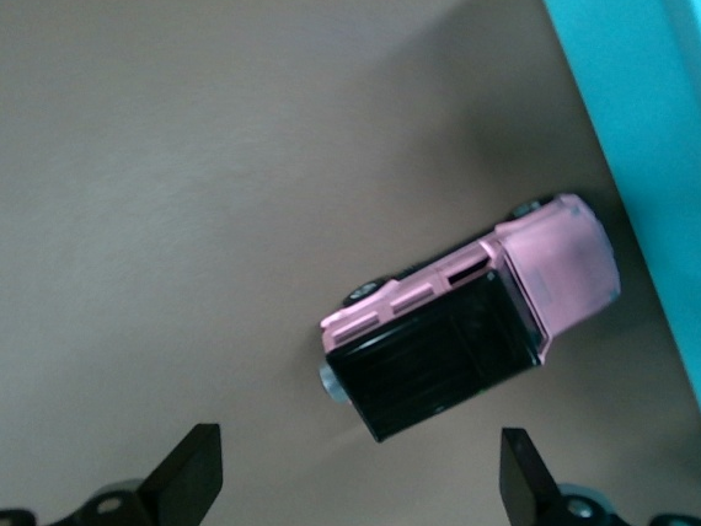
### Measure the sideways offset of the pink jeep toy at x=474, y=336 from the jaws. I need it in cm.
Right by 3.9 cm.

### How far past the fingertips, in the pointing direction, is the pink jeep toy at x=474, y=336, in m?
0.011 m.

